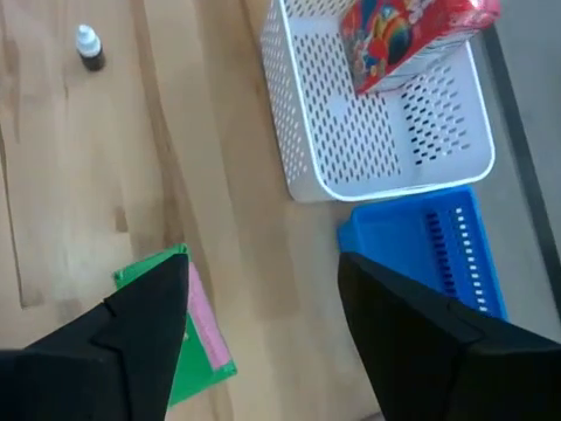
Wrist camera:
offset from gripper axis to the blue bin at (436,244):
Right: 17.5 cm, then down: 10.1 cm
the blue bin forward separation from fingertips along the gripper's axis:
22.3 cm
